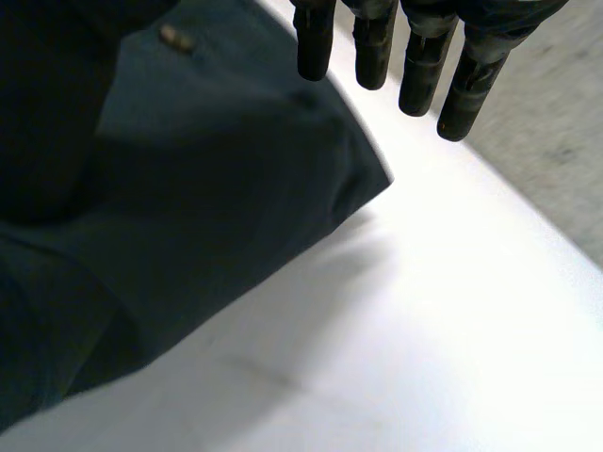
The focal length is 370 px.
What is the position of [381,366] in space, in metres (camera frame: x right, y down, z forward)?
(0.041, 0.072, 0.184)

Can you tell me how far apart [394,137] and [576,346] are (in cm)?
26.0

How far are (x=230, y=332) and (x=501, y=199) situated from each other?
1.400 feet

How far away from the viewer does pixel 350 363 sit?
17.7cm

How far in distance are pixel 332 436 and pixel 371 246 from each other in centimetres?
12.9

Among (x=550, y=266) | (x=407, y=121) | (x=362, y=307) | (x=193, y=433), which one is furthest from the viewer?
(x=407, y=121)

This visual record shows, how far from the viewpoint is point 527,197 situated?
52.1cm

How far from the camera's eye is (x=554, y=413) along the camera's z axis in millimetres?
223

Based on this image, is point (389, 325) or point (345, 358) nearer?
point (345, 358)

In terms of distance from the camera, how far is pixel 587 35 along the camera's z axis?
1.466 feet

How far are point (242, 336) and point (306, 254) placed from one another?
0.069 m

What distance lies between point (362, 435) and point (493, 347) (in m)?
0.131

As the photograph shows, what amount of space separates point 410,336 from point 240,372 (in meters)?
0.106

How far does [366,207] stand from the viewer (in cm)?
28.1

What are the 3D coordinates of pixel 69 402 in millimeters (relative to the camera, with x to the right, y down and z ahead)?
(-72, 56, 115)

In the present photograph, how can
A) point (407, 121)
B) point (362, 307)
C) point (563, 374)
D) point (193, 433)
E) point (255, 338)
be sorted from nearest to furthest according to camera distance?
1. point (193, 433)
2. point (255, 338)
3. point (362, 307)
4. point (563, 374)
5. point (407, 121)

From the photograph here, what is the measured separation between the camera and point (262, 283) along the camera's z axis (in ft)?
0.607

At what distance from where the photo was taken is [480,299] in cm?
27.2

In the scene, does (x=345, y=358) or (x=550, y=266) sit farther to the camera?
(x=550, y=266)

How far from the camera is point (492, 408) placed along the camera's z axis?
0.661 feet

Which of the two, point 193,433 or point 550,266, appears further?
point 550,266

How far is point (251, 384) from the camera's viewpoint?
14.7 cm

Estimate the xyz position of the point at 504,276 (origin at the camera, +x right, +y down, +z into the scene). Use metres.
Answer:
(0.177, 0.046, 0.317)
